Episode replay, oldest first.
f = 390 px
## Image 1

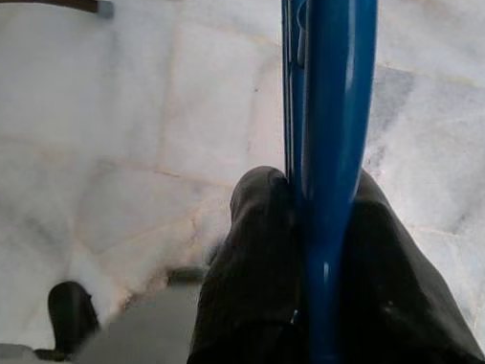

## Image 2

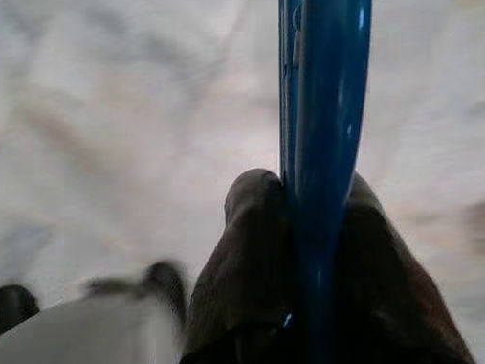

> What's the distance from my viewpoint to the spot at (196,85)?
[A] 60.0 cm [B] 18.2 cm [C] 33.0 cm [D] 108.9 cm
[A]
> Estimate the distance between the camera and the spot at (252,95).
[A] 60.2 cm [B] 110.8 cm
[A]
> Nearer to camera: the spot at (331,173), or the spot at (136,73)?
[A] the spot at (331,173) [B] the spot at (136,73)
[A]
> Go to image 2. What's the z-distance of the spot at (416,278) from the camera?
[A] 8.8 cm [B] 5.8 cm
[B]
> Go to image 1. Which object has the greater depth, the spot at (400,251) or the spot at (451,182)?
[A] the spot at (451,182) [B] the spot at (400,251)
[A]
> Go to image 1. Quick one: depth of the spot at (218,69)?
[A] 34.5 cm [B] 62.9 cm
[B]
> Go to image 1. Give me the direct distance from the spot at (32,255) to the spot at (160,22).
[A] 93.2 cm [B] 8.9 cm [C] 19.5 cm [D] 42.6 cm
[D]
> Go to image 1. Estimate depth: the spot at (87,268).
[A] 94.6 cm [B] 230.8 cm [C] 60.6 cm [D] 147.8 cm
[C]
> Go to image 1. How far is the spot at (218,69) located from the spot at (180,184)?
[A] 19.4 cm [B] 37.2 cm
[A]
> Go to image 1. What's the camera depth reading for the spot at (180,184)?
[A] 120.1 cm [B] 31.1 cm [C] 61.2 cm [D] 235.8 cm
[C]
